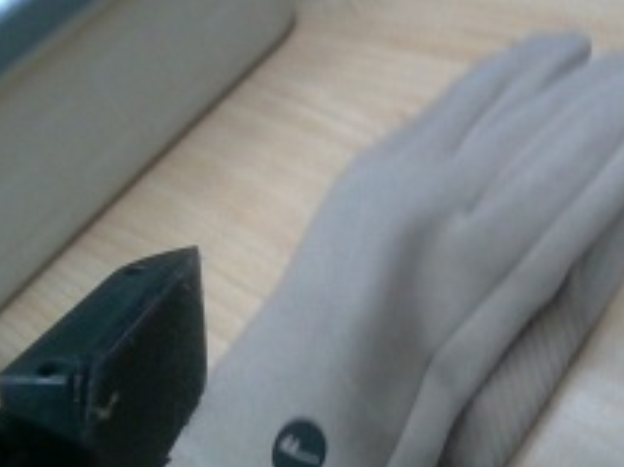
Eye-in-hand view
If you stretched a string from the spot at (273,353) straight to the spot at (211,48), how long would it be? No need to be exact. about 7 in
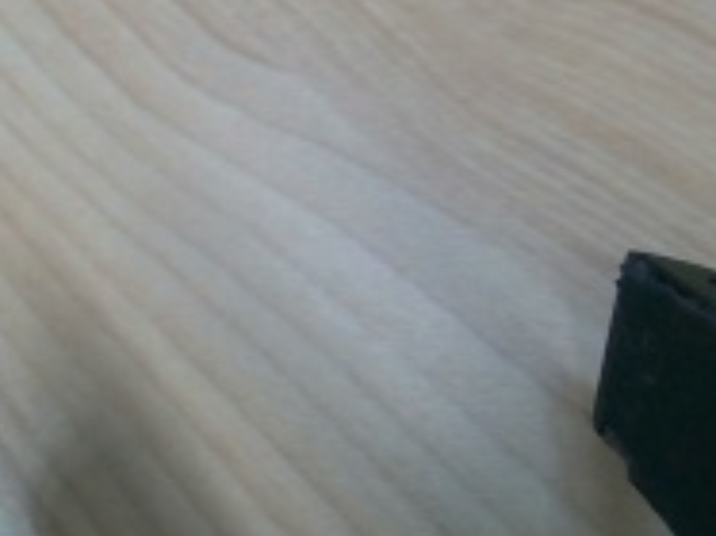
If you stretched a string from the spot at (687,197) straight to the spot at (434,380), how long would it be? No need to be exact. about 2 in
